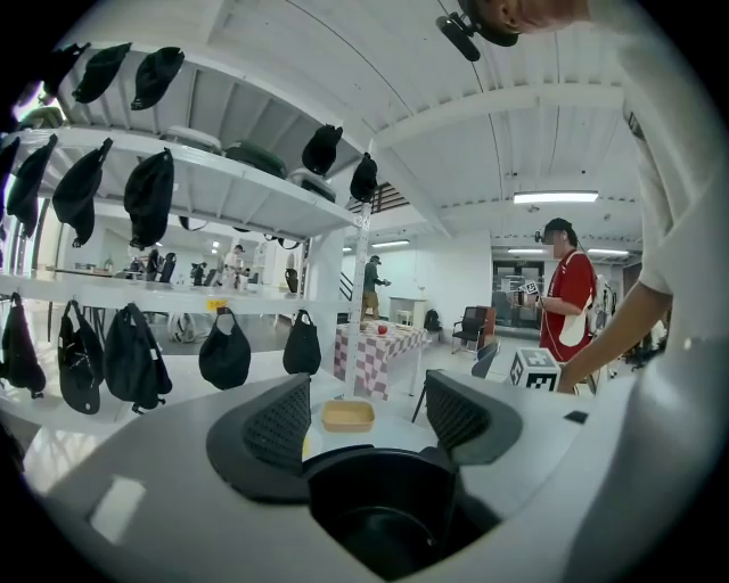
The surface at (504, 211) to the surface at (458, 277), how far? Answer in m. 1.875 m
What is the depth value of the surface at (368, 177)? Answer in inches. 29.9 in
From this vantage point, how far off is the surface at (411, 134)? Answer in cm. 137.7 cm
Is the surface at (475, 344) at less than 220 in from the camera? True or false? True
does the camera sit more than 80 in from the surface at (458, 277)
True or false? True
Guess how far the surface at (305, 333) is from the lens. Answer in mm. 579 mm
